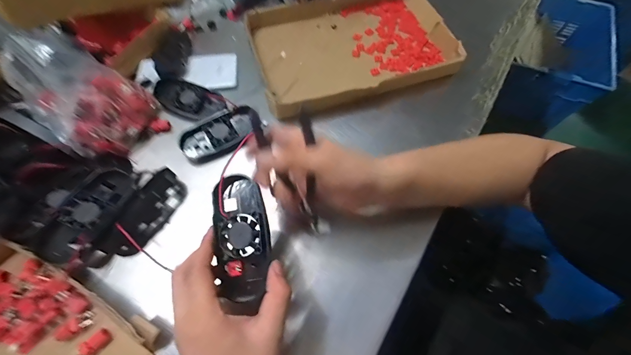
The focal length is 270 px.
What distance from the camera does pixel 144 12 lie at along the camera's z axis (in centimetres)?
51.4

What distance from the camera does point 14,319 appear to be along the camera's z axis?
28.6cm

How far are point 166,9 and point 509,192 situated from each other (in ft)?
2.031

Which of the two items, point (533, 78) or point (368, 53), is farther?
point (533, 78)

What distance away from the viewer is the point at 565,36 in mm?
1463

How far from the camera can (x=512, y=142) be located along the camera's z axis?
0.323 meters

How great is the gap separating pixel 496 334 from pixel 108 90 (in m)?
0.760

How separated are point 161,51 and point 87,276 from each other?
0.351 meters

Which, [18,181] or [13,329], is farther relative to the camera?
[18,181]

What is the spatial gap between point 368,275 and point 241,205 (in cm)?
21.6

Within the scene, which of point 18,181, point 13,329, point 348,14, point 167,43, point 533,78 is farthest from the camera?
point 533,78

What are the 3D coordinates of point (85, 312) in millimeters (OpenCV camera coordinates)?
(-247, 145, 295)

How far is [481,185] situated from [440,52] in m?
0.282

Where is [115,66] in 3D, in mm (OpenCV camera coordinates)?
(-329, -182, 451)

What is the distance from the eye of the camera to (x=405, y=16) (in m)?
0.515

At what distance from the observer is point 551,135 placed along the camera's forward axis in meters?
1.661

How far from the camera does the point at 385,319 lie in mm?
358

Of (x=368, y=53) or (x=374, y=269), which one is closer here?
(x=374, y=269)

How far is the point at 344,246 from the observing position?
398mm

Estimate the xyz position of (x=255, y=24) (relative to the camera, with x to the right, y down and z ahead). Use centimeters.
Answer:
(-10.9, -27.5, 49.4)

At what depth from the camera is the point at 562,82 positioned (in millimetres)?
1187

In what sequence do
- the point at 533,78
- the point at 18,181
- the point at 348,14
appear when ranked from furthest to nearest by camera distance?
the point at 533,78, the point at 348,14, the point at 18,181

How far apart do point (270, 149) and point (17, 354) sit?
0.333 meters
